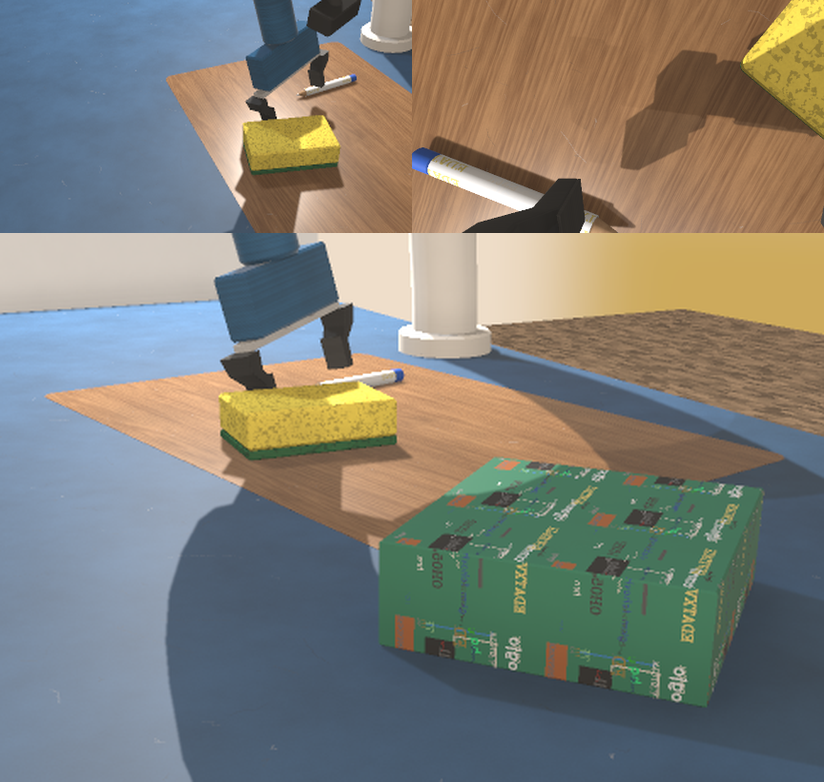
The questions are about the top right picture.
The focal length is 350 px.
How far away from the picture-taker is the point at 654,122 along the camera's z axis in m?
0.152

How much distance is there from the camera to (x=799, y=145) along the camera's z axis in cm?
13.5

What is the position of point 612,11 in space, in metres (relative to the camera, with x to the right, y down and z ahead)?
(-0.001, -0.043, 0.153)

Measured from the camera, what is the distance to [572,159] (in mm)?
166

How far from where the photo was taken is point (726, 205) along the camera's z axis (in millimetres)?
146

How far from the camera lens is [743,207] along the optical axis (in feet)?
0.473

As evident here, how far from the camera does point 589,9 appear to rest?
0.510 ft

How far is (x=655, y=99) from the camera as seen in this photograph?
151 mm

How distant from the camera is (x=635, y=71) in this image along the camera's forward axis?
0.499 feet

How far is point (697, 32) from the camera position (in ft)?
0.469
